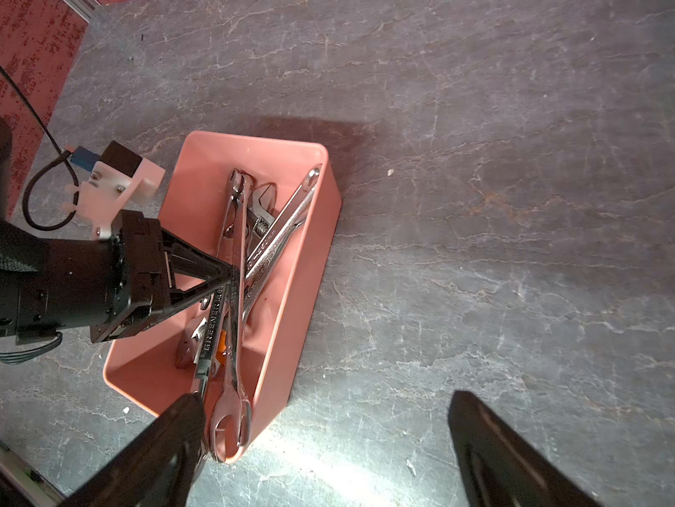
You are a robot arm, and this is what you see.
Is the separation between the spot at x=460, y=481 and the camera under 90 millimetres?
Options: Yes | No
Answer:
No
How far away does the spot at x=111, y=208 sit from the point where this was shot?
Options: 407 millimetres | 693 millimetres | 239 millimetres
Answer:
239 millimetres
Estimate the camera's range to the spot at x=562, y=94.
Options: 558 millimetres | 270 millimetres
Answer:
270 millimetres
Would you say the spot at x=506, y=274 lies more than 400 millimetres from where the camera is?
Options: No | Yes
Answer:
No
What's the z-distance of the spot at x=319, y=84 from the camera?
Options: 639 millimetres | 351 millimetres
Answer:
351 millimetres
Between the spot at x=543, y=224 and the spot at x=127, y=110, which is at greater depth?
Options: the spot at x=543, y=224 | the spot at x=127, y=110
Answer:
the spot at x=127, y=110
